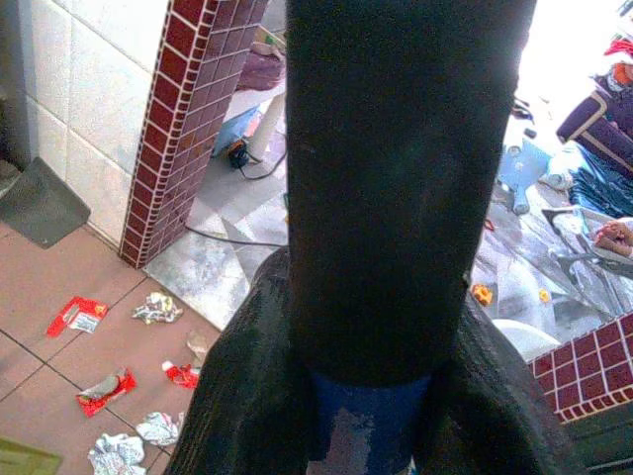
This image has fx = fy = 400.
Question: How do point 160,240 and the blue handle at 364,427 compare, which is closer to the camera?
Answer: blue handle at 364,427

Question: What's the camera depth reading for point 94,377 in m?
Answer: 0.810

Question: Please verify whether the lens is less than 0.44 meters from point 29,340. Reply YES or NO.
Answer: NO

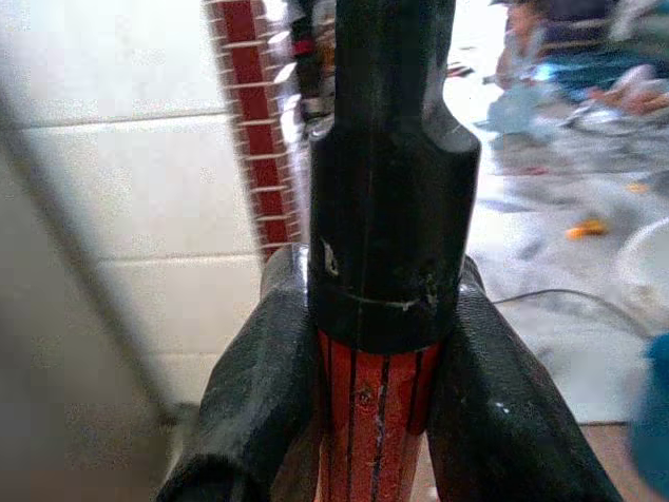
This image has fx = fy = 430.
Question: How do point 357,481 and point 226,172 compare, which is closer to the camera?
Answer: point 357,481

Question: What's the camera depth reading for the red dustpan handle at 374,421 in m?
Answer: 0.071

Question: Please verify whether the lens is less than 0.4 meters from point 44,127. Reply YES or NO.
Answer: NO

